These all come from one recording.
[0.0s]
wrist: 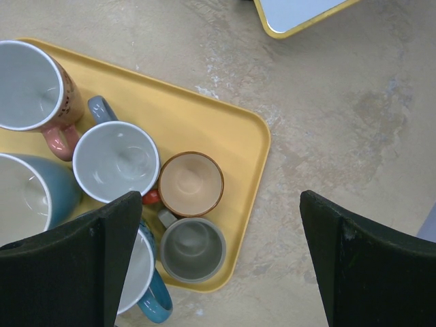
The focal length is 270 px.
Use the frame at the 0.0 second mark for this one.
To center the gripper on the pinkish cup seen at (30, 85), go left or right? left
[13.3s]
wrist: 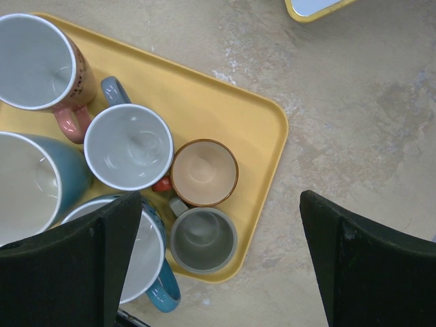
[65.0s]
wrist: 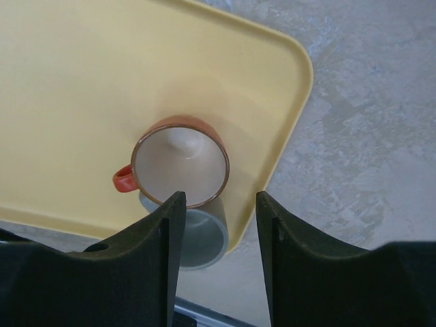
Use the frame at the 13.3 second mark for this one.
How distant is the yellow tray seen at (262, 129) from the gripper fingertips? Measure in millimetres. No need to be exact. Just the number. 180
